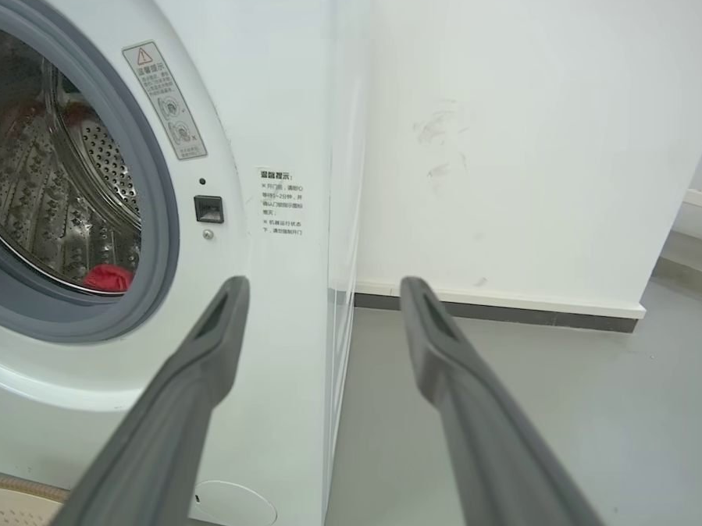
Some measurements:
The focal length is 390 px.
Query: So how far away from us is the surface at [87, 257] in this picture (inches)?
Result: Its depth is about 20.9 inches.
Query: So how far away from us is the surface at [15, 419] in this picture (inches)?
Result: Its depth is about 17.3 inches.
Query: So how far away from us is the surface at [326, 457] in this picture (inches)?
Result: Its depth is about 17.0 inches.
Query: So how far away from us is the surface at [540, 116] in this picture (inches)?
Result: Its depth is about 30.5 inches.
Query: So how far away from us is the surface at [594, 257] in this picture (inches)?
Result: Its depth is about 35.1 inches.
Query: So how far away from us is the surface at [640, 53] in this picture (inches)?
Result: Its depth is about 28.1 inches.
